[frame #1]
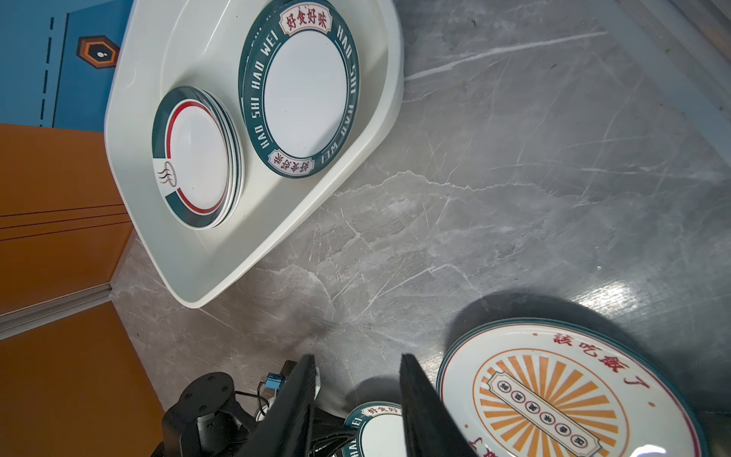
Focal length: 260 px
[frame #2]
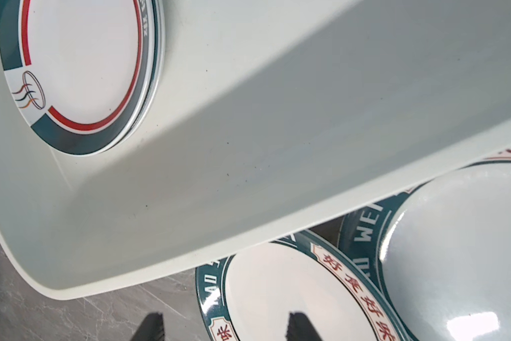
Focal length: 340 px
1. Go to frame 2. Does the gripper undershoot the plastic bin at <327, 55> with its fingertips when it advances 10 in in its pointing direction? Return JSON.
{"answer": false}
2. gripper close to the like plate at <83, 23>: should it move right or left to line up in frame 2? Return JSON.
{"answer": "left"}
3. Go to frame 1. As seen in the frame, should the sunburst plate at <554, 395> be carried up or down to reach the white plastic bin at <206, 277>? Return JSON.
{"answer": "up"}
